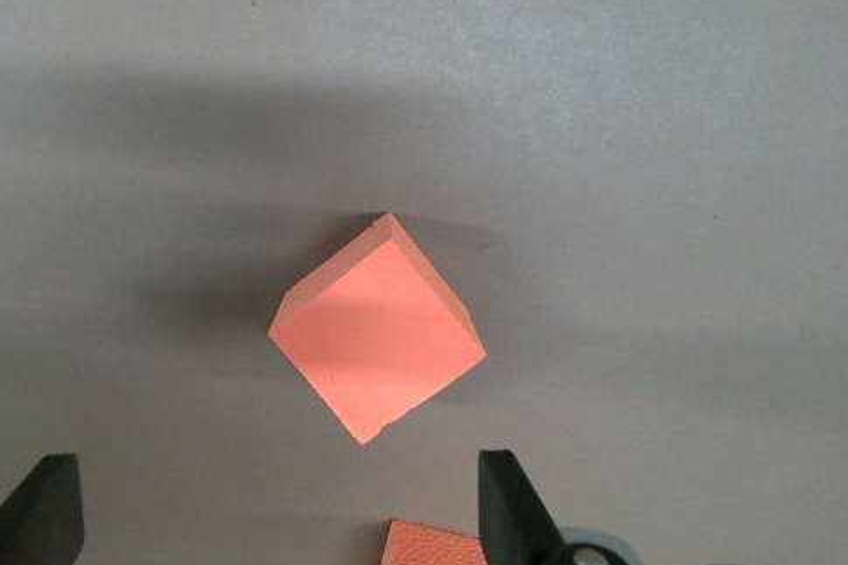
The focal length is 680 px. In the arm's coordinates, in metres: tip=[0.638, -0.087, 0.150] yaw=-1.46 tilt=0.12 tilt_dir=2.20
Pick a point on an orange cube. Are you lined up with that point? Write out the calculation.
Orange cube: pixel (375, 327)
Where the gripper would land: (320, 328)
Gap right in the picture ≈ 0.020 m
Gap up in the picture ≈ 0.001 m
Picture right, in the arm's axes = (cos(yaw), sin(yaw)) = (cos(-1.46), sin(-1.46)) = (0.111, -0.994)
Picture up, in the arm's axes = (-sin(yaw), cos(yaw)) = (0.994, 0.111)
Move = gap right × picture right + gap up × picture up = 0.020 × (0.111, -0.994) + 0.001 × (0.994, 0.111) = (0.003, -0.020) m
Target = tip + move = (0.638, -0.087) + (0.003, -0.020) = (0.641, -0.107) m
Length of the move = √(0.003² + (-0.020)²) = 0.02022 m
Lined up (within 0.02 m)? 0.02022 ≥ 0.02, so no
